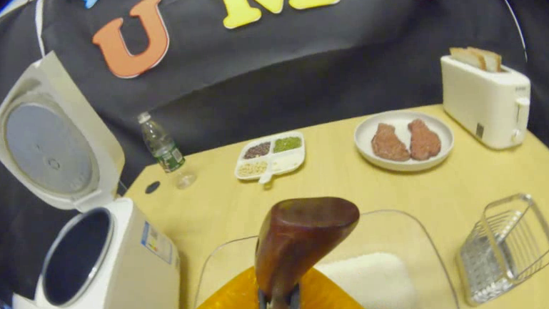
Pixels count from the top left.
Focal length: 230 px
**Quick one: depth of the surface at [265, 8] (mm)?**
Maybe 563 mm.

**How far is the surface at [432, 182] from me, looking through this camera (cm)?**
31.1 cm from the camera.

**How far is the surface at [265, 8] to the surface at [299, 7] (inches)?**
Somewhere around 4.0 in.

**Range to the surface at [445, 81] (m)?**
0.409 m.

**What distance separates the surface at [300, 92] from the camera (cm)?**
The surface at [300, 92] sits about 69.4 cm away.

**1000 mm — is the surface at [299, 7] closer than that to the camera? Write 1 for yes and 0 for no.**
1

